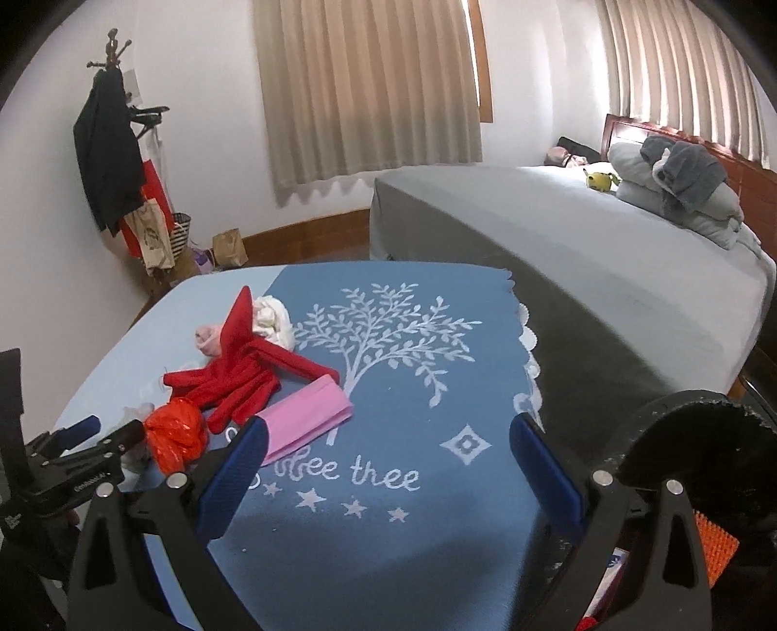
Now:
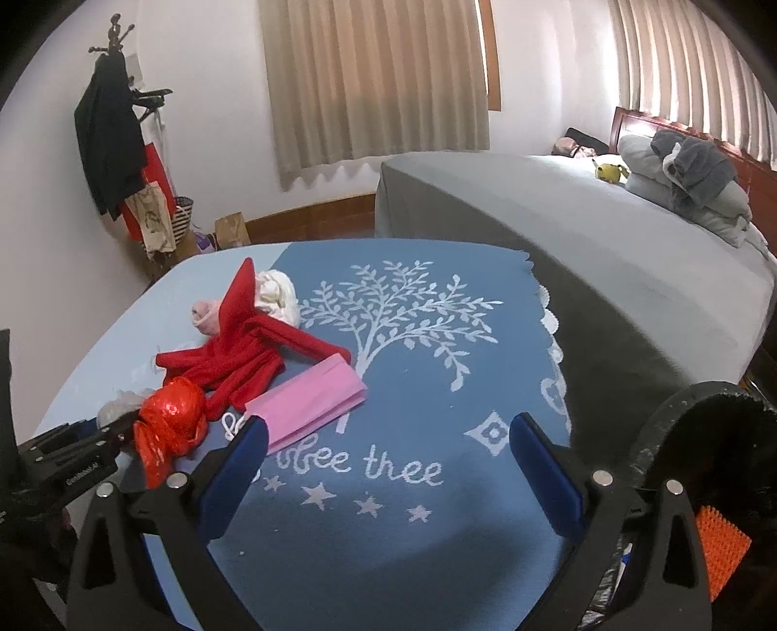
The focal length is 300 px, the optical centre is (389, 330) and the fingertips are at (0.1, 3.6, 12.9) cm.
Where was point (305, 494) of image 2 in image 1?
[299, 498]
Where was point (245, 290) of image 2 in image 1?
[244, 317]
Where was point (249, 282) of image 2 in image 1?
[247, 309]
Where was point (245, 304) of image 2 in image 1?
[244, 329]
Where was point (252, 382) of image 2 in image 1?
[251, 400]
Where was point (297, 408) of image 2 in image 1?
[292, 423]
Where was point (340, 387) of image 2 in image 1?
[330, 404]
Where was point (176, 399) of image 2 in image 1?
[180, 415]
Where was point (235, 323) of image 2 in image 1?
[235, 347]
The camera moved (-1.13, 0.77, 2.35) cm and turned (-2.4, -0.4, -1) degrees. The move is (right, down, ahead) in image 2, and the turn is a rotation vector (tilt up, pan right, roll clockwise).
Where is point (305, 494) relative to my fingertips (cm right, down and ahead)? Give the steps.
Same point in image 1: (299, 498)
Lens distortion: too large to triangulate
Depth ≈ 14.9 cm
Right of the camera ≈ -4.9 cm
Down from the camera ≈ 9.4 cm
From the fingertips = (right, down, depth) − fingertips = (-4.9, 9.4, 14.9) − (0.1, 3.6, 12.9) = (-5.0, 5.8, 2.0) cm
Between the fingers? no
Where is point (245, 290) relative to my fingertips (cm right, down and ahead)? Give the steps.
Same point in image 1: (244, 317)
Lens distortion: too large to triangulate
Depth ≈ 21.8 cm
Right of the camera ≈ -11.4 cm
Down from the camera ≈ -3.2 cm
From the fingertips = (right, down, depth) − fingertips = (-11.4, -3.2, 21.8) − (0.1, 3.6, 12.9) = (-11.5, -6.8, 8.9) cm
Between the fingers? no
